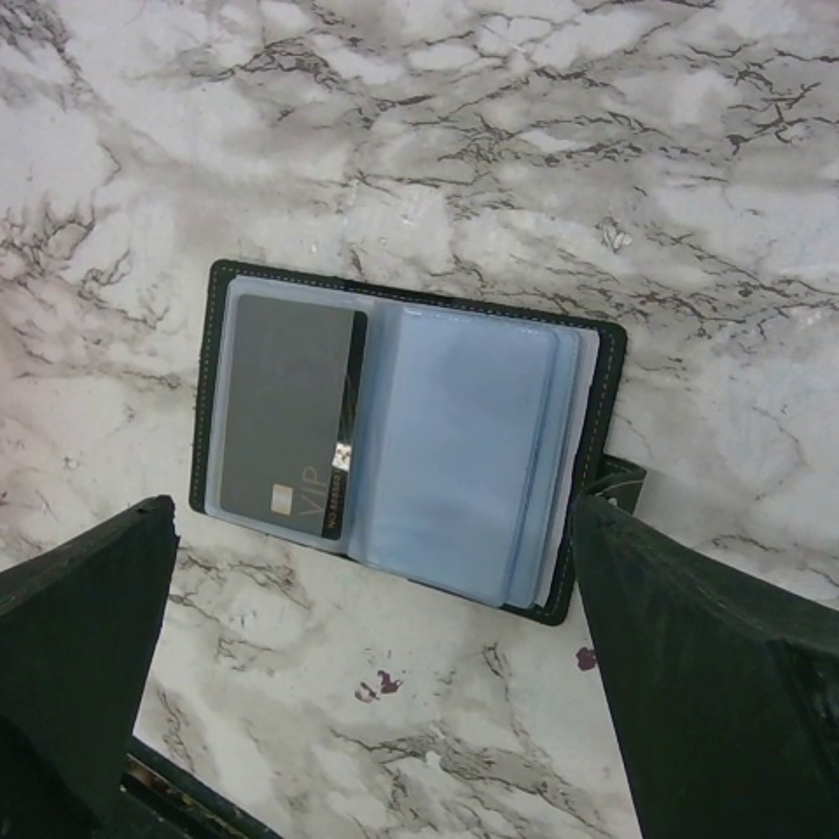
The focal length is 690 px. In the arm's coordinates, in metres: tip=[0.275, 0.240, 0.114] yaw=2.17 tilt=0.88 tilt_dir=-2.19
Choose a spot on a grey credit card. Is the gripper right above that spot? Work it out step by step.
Grey credit card: pixel (298, 350)
Going straight down, the gripper lands at: (487, 465)
Gap right in the picture ≈ -0.070 m
Gap up in the picture ≈ 0.042 m
Picture right, in the arm's axes = (cos(yaw), sin(yaw)) = (cos(2.17), sin(2.17)) = (-0.564, 0.826)
Picture up, in the arm's axes = (-sin(yaw), cos(yaw)) = (-0.826, -0.564)
Move = gap right × picture right + gap up × picture up = -0.070 × (-0.564, 0.826) + 0.042 × (-0.826, -0.564) = (0.005, -0.082) m
New position = tip + move = (0.275, 0.240) + (0.005, -0.082) = (0.280, 0.158) m
Distance to move = √(0.005² + (-0.082)²) = 0.082 m
Lined up (within 0.02 m)? 0.082 ≥ 0.02, so no
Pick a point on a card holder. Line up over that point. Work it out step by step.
Card holder: pixel (430, 423)
Going straight down, the gripper lands at: (487, 465)
Gap right in the picture ≈ -0.019 m
Gap up in the picture ≈ 0.014 m
Picture right, in the arm's axes = (cos(yaw), sin(yaw)) = (cos(2.17), sin(2.17)) = (-0.564, 0.826)
Picture up, in the arm's axes = (-sin(yaw), cos(yaw)) = (-0.826, -0.564)
Move = gap right × picture right + gap up × picture up = -0.019 × (-0.564, 0.826) + 0.014 × (-0.826, -0.564) = (-0.001, -0.024) m
New position = tip + move = (0.275, 0.240) + (-0.001, -0.024) = (0.274, 0.216) m
Distance to move = √((-0.001)² + (-0.024)²) = 0.024 m
Lined up to begin with (within 0.02 m)? 0.024 ≥ 0.02, so no
